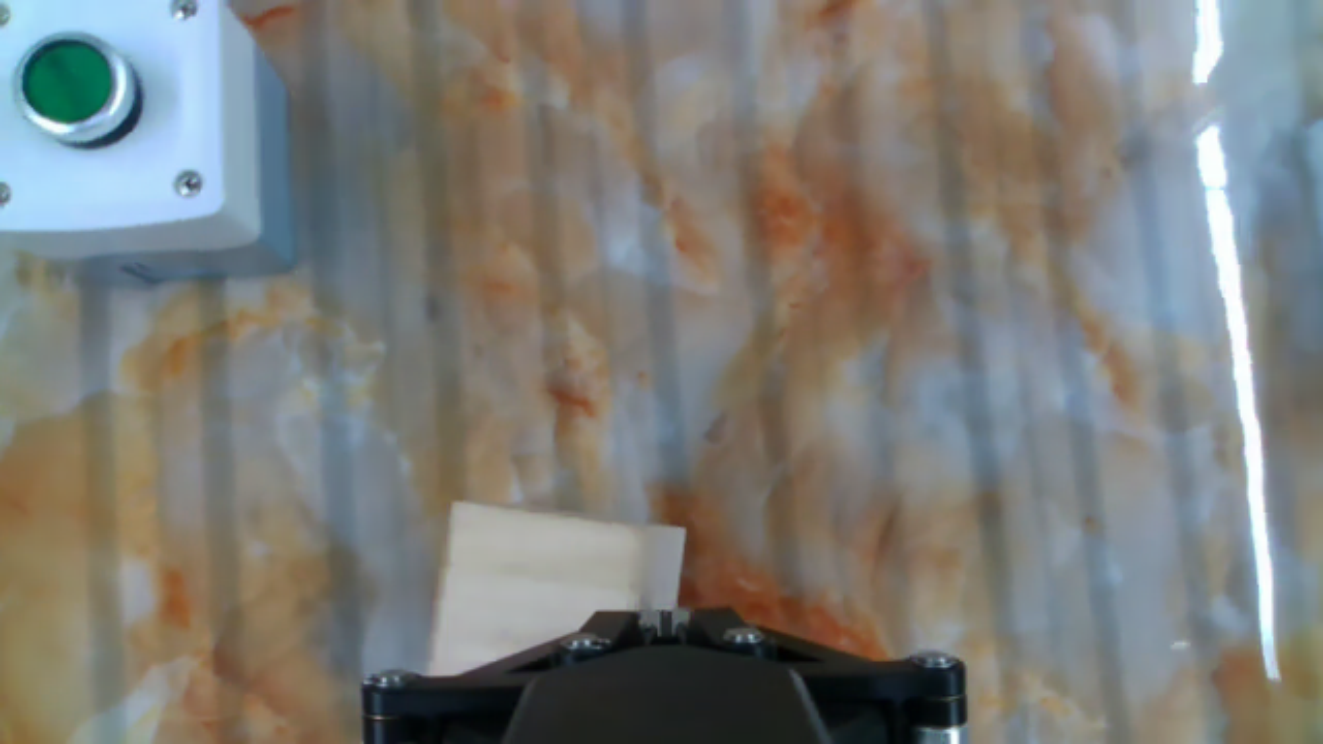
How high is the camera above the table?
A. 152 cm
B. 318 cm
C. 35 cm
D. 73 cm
C.
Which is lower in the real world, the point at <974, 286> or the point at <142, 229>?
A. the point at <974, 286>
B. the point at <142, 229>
A.
